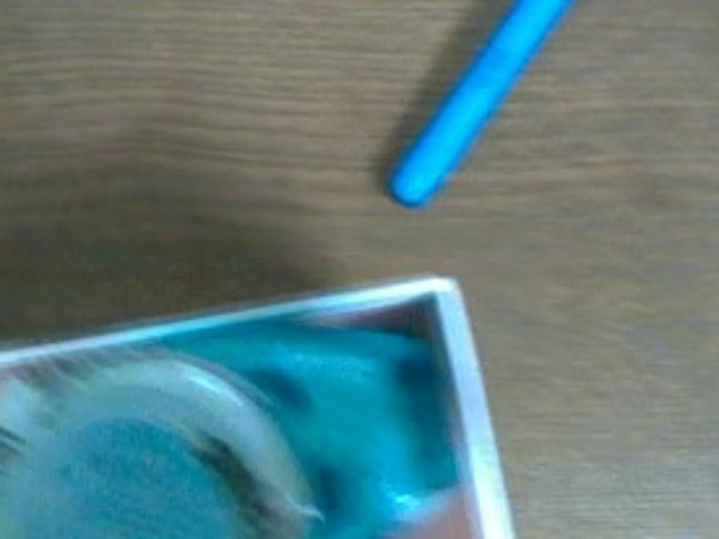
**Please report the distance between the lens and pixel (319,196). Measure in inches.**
Pixel (319,196) sits about 10.0 in away.

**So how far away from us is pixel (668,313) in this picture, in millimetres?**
Somewhere near 255 mm.

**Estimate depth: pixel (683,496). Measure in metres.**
0.245 m from the camera.

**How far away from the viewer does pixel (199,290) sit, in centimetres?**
About 24.5 cm.

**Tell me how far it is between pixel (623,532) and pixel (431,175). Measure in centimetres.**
They're about 11.6 cm apart.

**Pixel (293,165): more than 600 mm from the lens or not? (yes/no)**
No

